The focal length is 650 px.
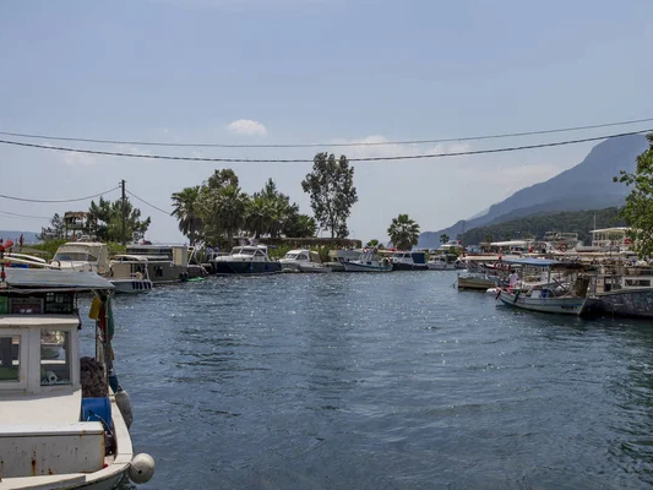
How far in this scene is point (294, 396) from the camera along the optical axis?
17.6m

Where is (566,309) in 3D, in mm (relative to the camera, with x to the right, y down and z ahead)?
(13499, 3618, 36311)

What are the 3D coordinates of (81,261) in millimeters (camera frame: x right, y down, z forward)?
(-17599, 1192, 46911)

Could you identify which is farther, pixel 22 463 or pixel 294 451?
pixel 294 451

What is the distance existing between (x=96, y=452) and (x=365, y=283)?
59.2 meters

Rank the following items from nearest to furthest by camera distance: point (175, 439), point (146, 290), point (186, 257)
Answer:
point (175, 439) < point (146, 290) < point (186, 257)

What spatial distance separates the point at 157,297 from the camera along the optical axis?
4596 cm

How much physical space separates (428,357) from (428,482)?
12.1 metres

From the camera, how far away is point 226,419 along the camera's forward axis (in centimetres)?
1536

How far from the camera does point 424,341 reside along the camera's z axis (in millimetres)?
27428

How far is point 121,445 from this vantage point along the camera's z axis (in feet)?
31.0

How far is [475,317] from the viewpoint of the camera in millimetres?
36539

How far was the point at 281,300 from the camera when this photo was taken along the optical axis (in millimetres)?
44142

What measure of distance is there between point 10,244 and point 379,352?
1369 cm

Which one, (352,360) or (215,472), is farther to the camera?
(352,360)

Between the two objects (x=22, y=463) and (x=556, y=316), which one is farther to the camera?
(x=556, y=316)

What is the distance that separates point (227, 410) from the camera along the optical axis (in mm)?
16083

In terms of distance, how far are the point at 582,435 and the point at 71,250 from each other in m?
41.6

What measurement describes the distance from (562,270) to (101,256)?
3244 cm

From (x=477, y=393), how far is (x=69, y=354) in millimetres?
11447

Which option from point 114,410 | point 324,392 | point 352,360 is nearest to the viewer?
point 114,410

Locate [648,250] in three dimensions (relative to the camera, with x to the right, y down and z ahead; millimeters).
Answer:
(18624, 322, 37270)

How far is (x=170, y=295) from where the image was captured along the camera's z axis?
46977mm
